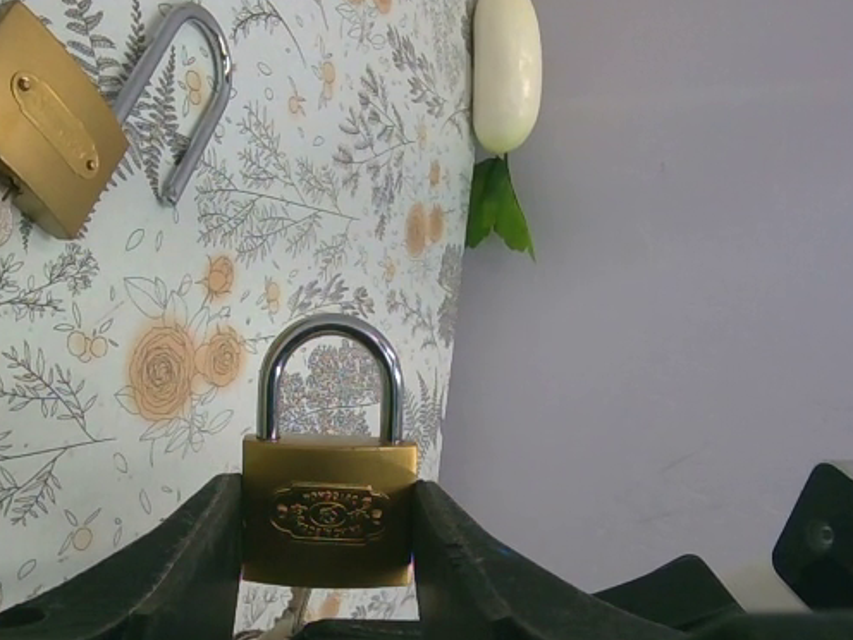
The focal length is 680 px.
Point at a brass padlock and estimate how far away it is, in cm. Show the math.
Pixel: (324, 498)
Opposite edges: (330, 315), (330, 587)
Apparent size = 587 - 315 = 272 px
True size ≈ 5.7 cm
Distance from the camera = focal length * true size / apparent size = 680 * 5.7 / 272 = 14.2 cm
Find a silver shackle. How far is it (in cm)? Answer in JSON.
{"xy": [355, 329], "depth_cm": 14.1}
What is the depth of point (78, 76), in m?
0.22
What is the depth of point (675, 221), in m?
0.55
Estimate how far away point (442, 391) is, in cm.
60.8
